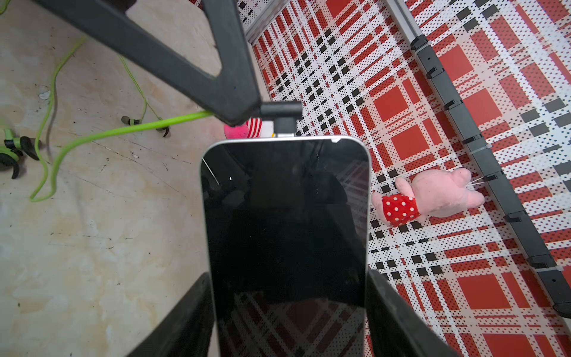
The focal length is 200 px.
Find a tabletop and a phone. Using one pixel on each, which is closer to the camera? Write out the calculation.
Tabletop: pixel (92, 231), depth ≈ 25.2 cm
Phone: pixel (285, 222), depth ≈ 8.2 cm
Comparison: 8.2 < 25.2
Answer: phone
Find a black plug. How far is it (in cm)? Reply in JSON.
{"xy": [282, 119], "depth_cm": 8.3}
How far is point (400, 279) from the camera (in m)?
0.56
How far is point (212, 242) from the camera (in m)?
0.08
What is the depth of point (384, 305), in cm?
7.4
